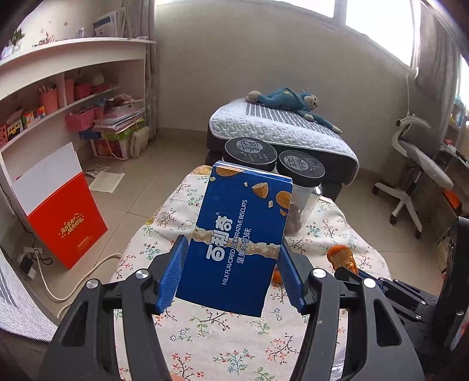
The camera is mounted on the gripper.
the blue biscuit box, width
Answer in centimetres. Digits only.
Answer: 5.2
